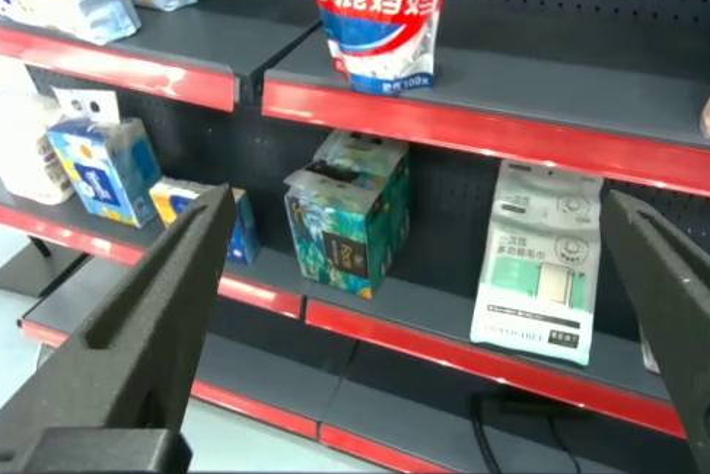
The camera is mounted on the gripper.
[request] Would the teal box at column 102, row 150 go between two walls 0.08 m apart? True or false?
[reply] False.
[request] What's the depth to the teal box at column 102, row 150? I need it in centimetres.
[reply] 76.7 cm.
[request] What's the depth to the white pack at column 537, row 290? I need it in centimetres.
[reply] 70.1 cm.
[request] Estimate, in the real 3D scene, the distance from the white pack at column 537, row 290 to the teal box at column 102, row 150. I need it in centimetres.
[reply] 71.8 cm.
